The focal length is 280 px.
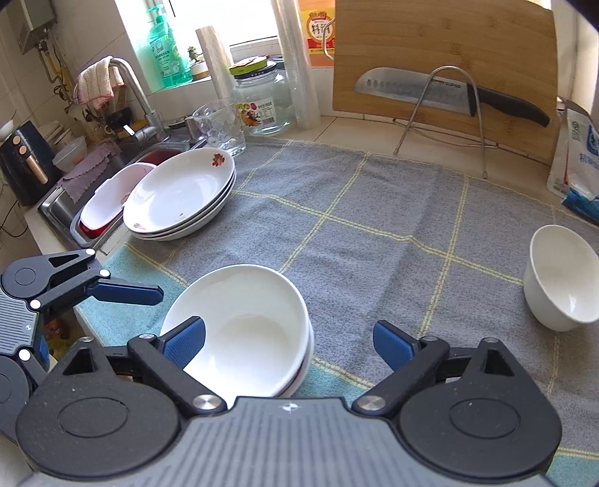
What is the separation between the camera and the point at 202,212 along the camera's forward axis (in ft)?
1.031

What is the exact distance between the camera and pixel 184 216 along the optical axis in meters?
0.353

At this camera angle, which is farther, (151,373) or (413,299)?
(413,299)

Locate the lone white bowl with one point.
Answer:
[562,279]

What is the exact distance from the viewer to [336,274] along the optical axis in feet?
0.881

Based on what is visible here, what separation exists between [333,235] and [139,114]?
2.909ft

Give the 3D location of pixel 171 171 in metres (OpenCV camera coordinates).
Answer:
(-0.192, -0.139, 0.410)

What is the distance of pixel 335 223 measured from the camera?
1.021 feet

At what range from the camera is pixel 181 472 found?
0.107ft

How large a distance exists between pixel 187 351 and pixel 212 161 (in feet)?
1.170

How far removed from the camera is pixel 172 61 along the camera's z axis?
0.584m

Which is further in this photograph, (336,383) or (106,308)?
(106,308)

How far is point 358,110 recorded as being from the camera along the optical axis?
373mm

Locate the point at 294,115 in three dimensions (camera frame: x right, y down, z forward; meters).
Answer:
(0.008, -0.272, 0.484)

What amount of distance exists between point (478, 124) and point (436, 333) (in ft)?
0.942

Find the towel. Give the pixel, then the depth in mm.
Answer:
(374,225), 299 mm

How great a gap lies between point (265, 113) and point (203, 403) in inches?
19.45

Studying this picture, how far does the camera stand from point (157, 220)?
364 millimetres

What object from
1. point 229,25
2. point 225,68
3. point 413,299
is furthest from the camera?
point 229,25
